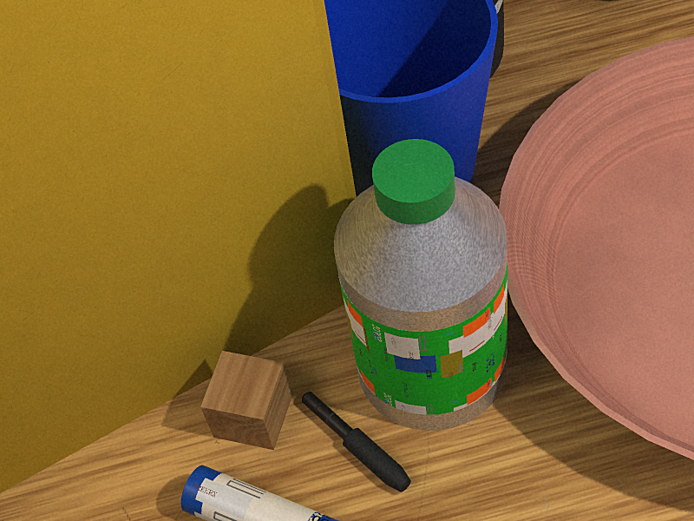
How far does the bottle located at (425, 289) lie from the point of view of this shot?
About 448 millimetres from the camera.
How far off is point (599, 75) from whoever took this picture?
Close to 581 millimetres.
The plug located at (361, 445) closer than 1200 millimetres to the lens?
yes
As seen in the photo, which lies farther from the camera: the cup located at (409, 65) or the block located at (247, 399)?
The cup is farther.
